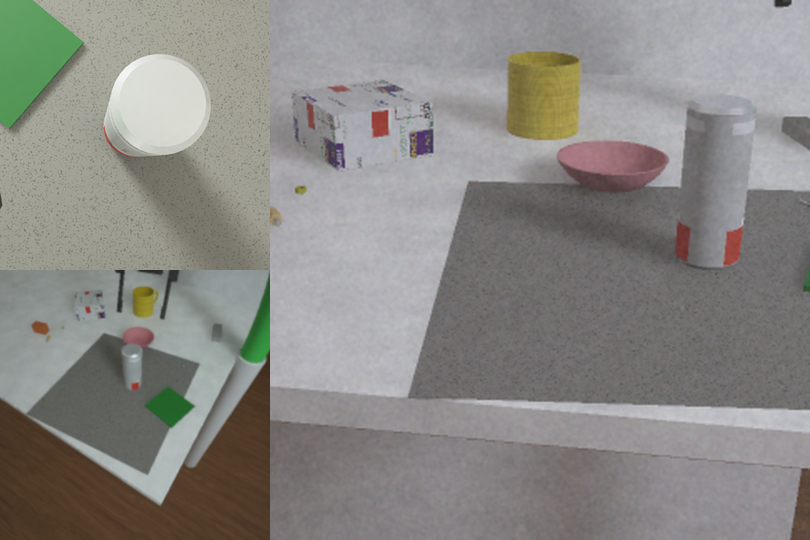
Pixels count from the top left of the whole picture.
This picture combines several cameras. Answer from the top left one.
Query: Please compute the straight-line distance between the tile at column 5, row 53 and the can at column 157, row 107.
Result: Close to 18.2 centimeters.
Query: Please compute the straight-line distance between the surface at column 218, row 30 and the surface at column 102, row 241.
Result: Close to 22.2 centimeters.
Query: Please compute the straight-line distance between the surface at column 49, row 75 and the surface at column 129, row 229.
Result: Close to 15.3 centimeters.
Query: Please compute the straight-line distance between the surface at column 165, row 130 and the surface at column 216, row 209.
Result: Close to 16.5 centimeters.
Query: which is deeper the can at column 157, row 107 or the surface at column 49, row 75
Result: The surface at column 49, row 75 lies farther out.
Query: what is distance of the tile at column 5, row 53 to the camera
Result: 29.2 centimeters or so.
